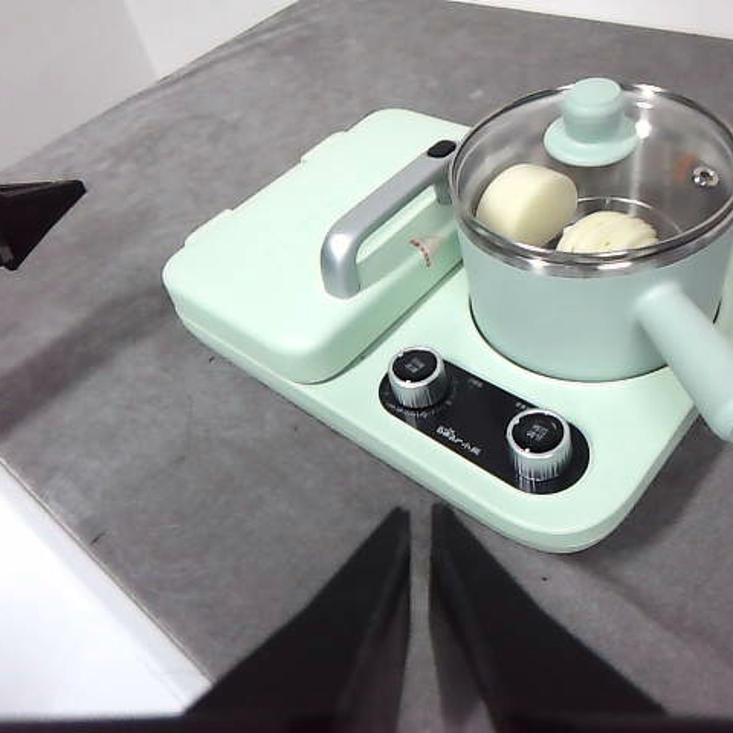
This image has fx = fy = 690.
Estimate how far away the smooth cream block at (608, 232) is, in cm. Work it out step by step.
Real size ≈ 5.0 cm
Edge pixels: (564, 232), (655, 232)
Size in pixels = 655 − 564 = 91 px
Depth = focal length × real size / size in pixels = 690 × 5.0 / 91 = 37.9 cm
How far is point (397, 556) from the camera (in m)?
0.101
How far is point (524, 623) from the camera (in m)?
0.082
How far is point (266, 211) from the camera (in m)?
0.501
